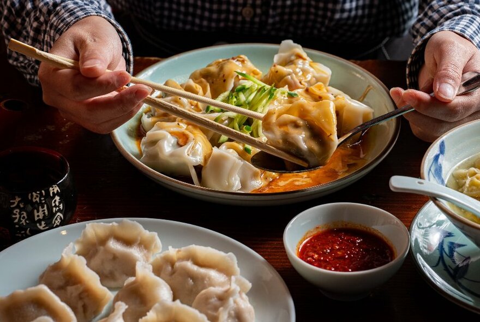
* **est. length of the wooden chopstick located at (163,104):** 24 centimetres.
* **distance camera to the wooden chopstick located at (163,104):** 61 centimetres.
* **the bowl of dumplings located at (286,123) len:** 24 centimetres.
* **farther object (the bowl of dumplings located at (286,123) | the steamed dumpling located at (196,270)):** The bowl of dumplings.
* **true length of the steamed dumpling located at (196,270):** 6 centimetres.
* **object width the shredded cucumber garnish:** 7 centimetres.
